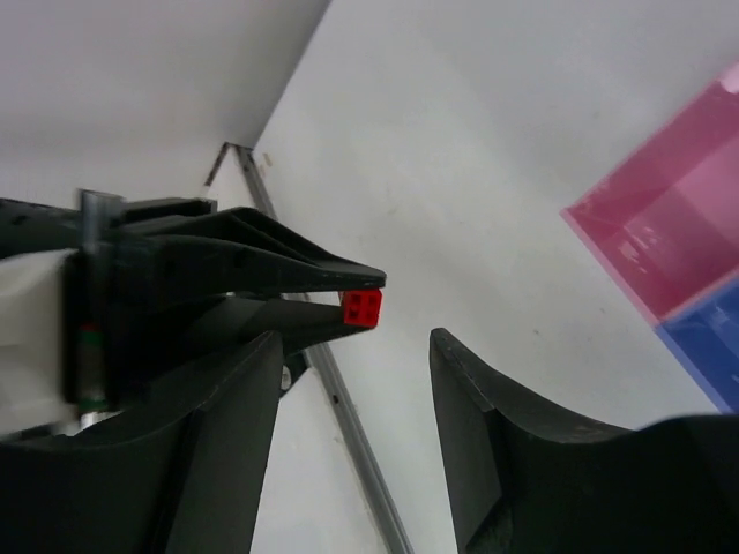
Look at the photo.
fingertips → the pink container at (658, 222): 22.1 centimeters
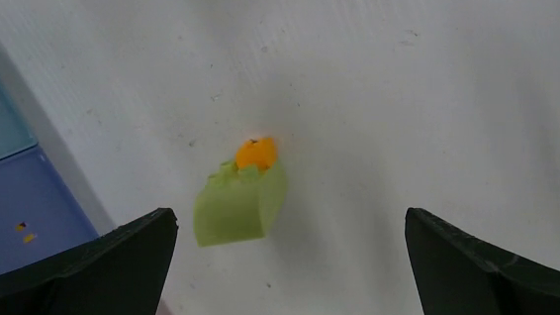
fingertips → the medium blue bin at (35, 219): 14.0 centimeters
